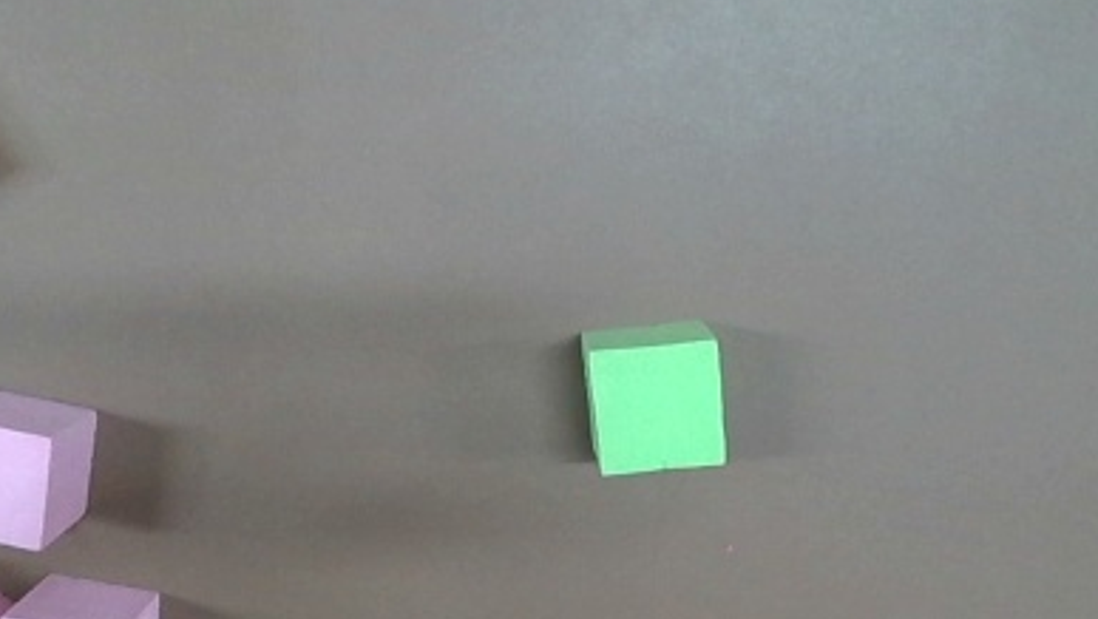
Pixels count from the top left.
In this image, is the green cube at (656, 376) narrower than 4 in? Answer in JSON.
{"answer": true}
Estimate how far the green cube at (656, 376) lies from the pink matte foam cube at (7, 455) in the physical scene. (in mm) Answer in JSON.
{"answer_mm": 312}
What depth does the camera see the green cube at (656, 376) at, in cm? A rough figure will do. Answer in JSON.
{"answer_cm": 50}
